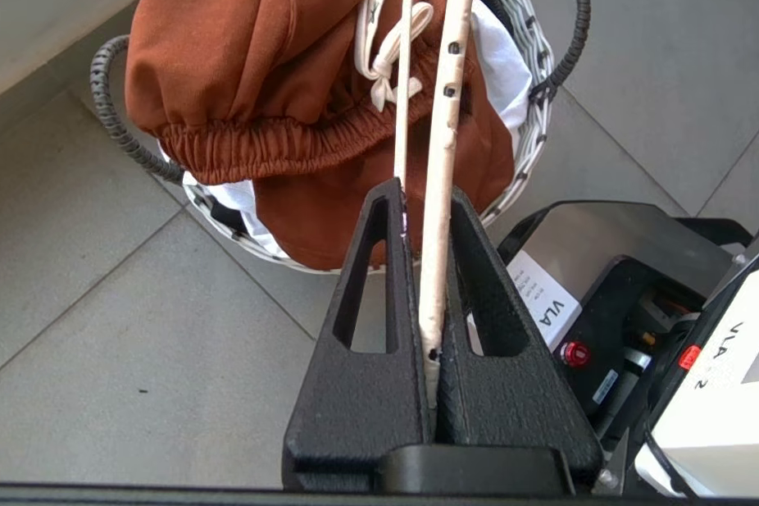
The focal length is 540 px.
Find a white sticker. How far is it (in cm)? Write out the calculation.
Position in the image: (553, 307)
Endpoints: (524, 252), (567, 332)
Apparent size = sqrt((567 - 524)^2 + (332 - 252)^2) = 91 px
True size ≈ 10.0 cm
Depth = focal length * true size / apparent size = 540 * 10.0 / 91 = 59.3 cm
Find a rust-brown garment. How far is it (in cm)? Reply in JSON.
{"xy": [247, 93], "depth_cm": 32.5}
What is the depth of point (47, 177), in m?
0.741
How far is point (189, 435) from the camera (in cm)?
73.0
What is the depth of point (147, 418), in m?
0.721
